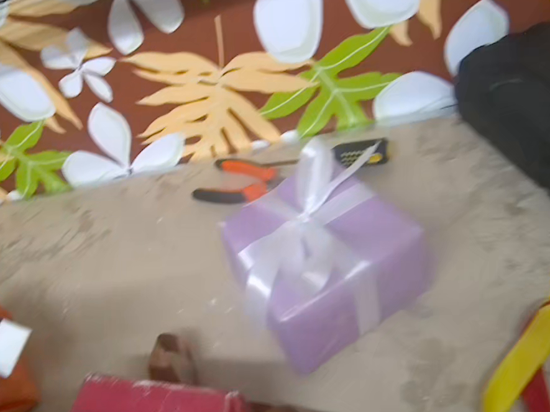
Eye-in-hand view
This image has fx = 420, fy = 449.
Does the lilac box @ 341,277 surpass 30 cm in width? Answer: No.
